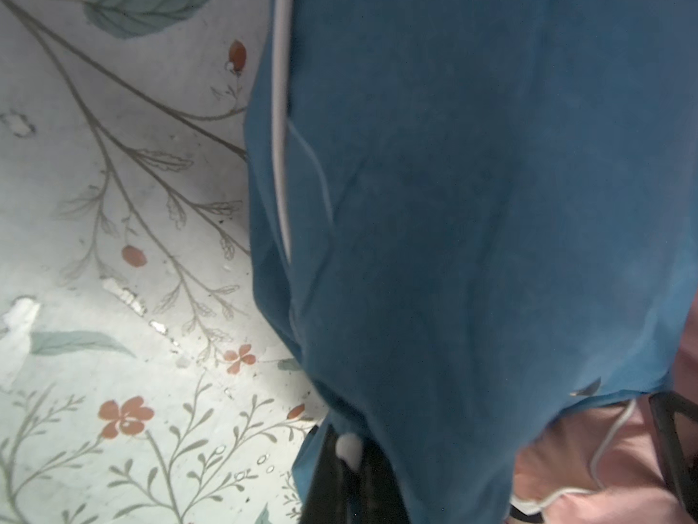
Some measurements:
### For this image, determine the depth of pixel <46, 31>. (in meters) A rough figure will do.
0.09 meters

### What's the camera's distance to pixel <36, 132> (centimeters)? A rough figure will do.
9 centimeters

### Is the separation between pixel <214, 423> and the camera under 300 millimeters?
yes

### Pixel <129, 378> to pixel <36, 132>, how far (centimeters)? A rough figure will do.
8 centimeters

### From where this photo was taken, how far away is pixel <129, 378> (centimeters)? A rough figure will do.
13 centimeters

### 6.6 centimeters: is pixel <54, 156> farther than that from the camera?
yes

